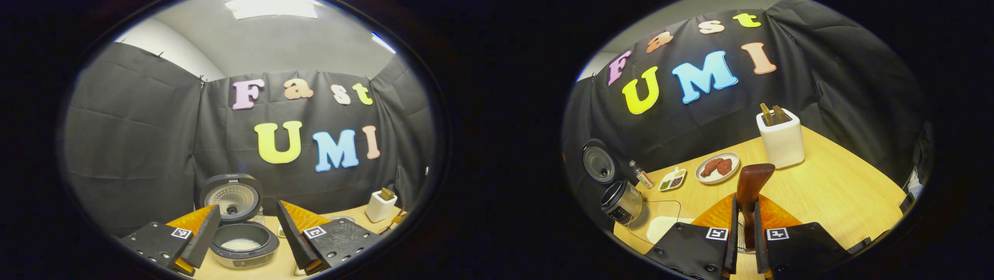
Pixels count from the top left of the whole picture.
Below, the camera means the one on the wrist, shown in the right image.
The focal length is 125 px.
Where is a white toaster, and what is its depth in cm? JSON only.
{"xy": [781, 140], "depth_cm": 33.5}
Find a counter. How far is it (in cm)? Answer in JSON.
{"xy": [838, 186], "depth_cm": 24.2}
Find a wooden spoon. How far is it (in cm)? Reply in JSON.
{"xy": [751, 186], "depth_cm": 10.3}
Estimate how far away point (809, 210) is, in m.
0.224
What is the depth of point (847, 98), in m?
0.500
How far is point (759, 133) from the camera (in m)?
0.837
